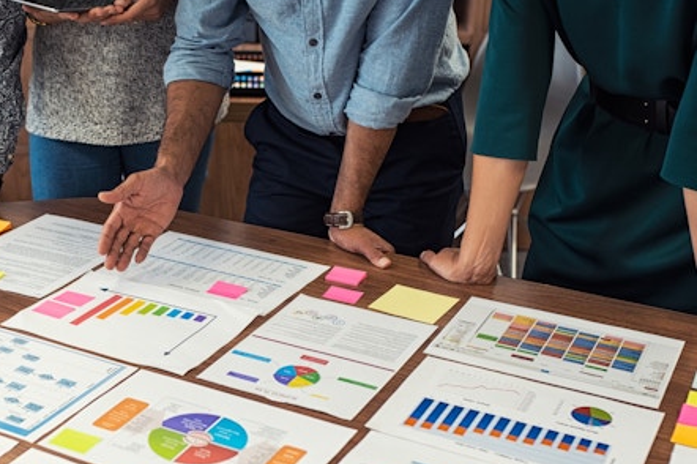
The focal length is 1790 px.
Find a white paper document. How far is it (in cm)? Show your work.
Pixel: (202, 444)
Endpoints: (44, 437), (325, 463)
Apparent size = √((325 - 44)² + (463 - 437)²) = 282 px
Real size ≈ 29.9 cm
Depth = focal length × real size / apparent size = 1790 × 29.9 / 282 = 189.8 cm
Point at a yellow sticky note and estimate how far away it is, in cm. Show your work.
Pixel: (413, 303)
Endpoints: (372, 302), (451, 306)
Apparent size = √((451 - 372)² + (306 - 302)²) = 79 px
Real size ≈ 9.8 cm
Depth = focal length × real size / apparent size = 1790 × 9.8 / 79 = 222.1 cm
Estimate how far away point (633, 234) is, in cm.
231.9
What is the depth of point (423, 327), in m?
2.169
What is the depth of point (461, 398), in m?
1.994
